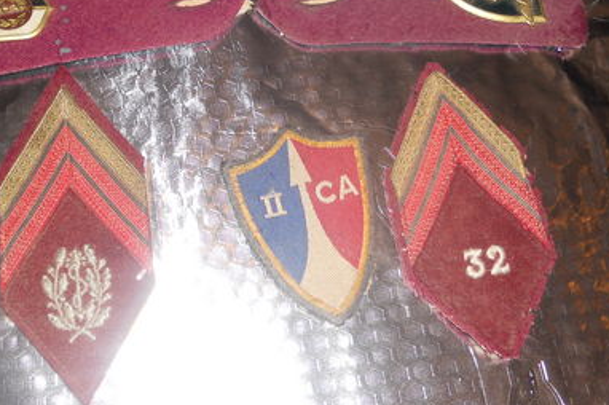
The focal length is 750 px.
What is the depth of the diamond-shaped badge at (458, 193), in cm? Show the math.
Endpoints: (427, 64), (507, 359)
Physical size ≈ 10.9 cm
Size in pixels = √((507 − 427)² + (359 − 64)²) = 306 px
Distance from the camera = focal length × physical size ÷ size in pixels = 750 × 10.9 ÷ 306 = 26.7 cm
